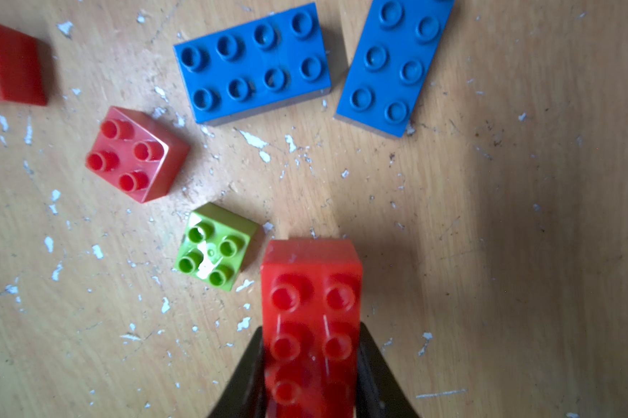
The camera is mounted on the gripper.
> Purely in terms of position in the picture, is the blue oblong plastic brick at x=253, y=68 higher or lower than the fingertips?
Higher
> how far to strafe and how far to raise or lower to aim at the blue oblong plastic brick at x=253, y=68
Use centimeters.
Left: 2.2 centimetres / up: 8.9 centimetres
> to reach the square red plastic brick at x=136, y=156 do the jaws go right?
No
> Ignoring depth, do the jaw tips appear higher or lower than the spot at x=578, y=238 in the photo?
Lower
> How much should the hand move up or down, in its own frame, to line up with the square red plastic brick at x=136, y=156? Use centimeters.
Up: 5.6 centimetres
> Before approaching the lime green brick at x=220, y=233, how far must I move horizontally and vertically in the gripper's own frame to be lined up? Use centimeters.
Left: 4.1 centimetres / up: 2.1 centimetres
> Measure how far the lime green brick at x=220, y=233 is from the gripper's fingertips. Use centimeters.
6.0 centimetres
